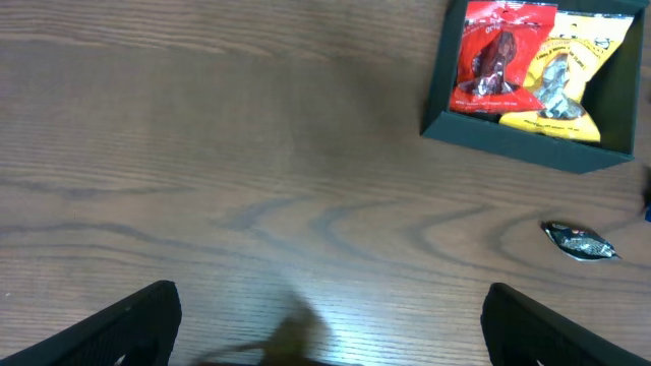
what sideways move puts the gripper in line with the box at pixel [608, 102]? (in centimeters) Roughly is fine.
My estimate is 32 centimeters to the right.
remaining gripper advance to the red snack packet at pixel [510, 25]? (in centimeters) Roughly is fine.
Around 34 centimeters to go.
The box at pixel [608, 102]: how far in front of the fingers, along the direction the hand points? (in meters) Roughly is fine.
Approx. 0.31 meters.
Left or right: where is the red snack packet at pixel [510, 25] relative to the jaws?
For the red snack packet at pixel [510, 25], it's right.
